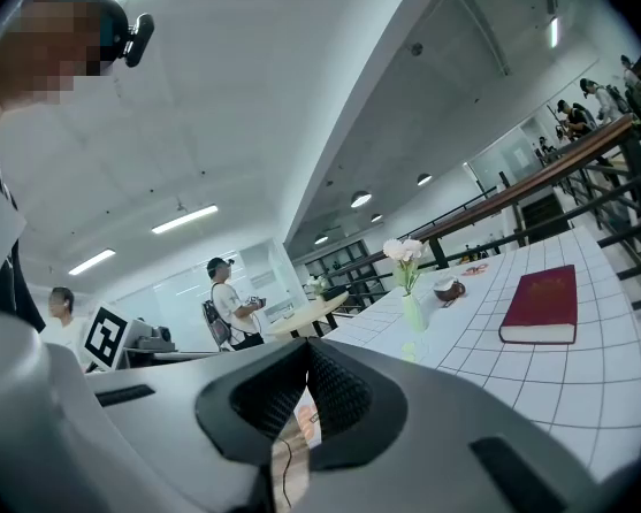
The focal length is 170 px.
Depth-wise, which is further back, the spot at pixel [158, 189] or the spot at pixel [449, 239]? Answer: The spot at pixel [449, 239].
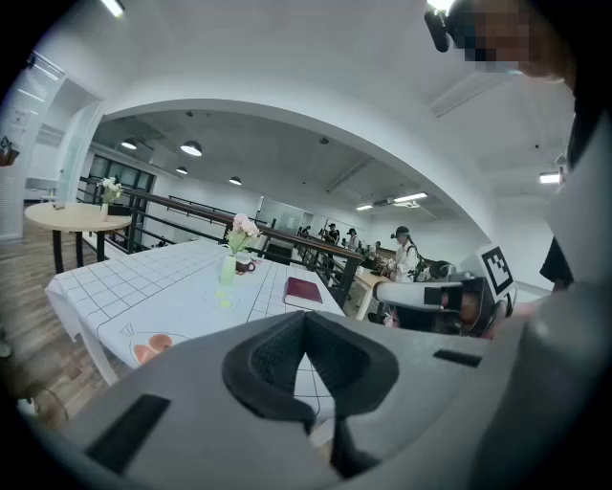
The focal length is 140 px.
Depth-wise, which is further back, the spot at pixel [338, 220] or the spot at pixel [196, 296]? Answer: The spot at pixel [338, 220].
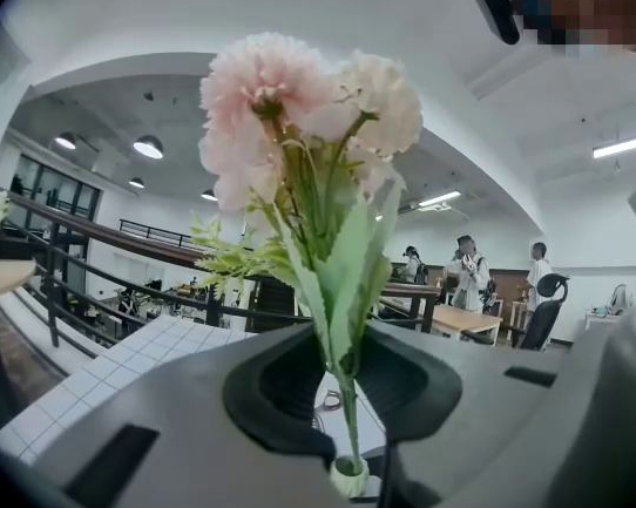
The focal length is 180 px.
Depth-wise, which is further back, the spot at pixel [457, 320] or the spot at pixel [311, 187]? Answer: The spot at pixel [457, 320].
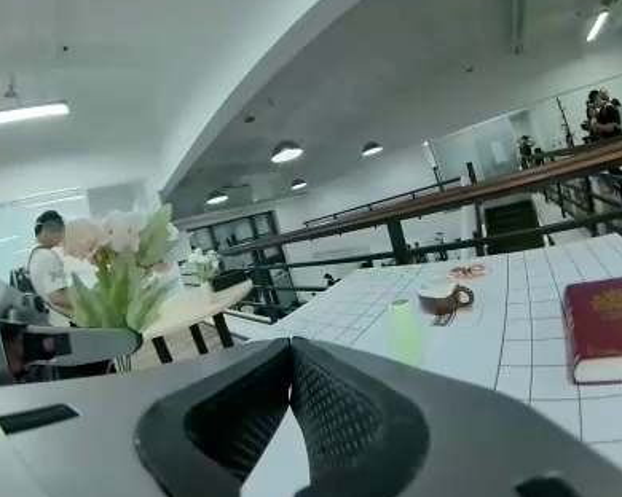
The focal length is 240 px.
Depth-wise, which is further back, the spot at pixel [206, 118] or the spot at pixel [157, 185]? Answer: The spot at pixel [157, 185].
